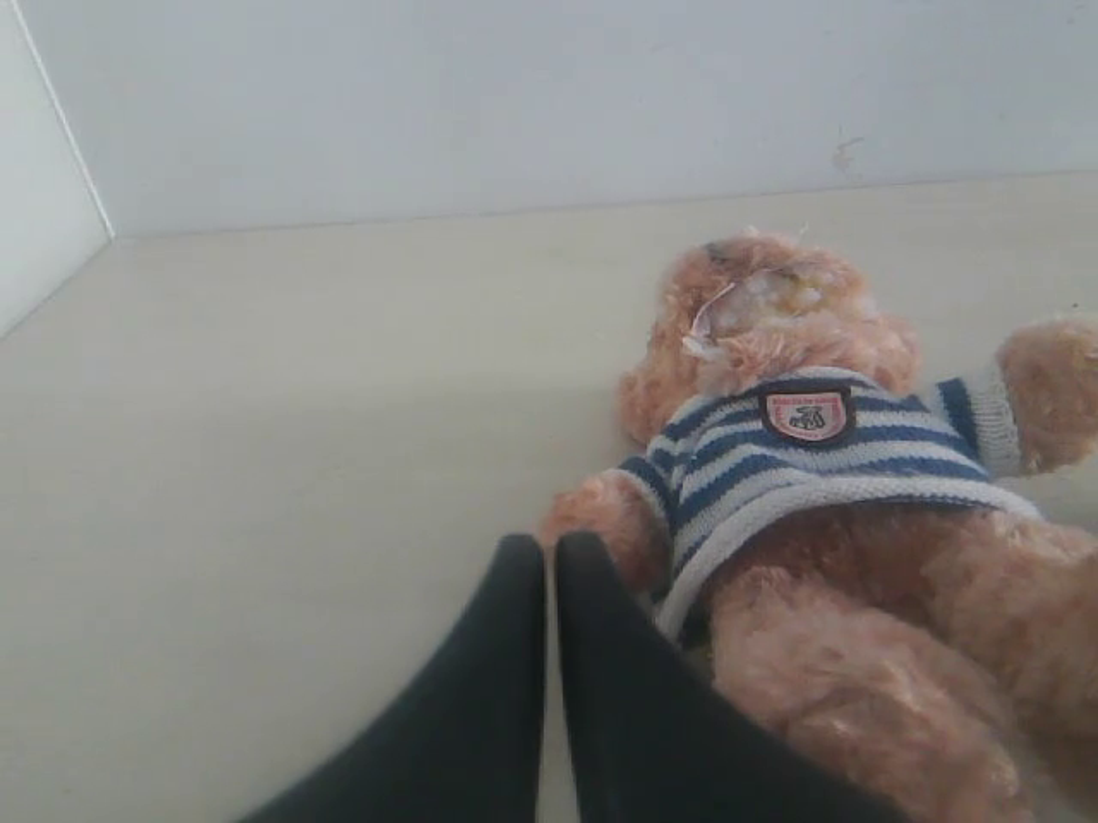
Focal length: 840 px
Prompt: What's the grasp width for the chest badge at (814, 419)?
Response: About 3.1 centimeters.

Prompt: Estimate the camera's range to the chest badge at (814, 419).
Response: About 30.2 centimeters.

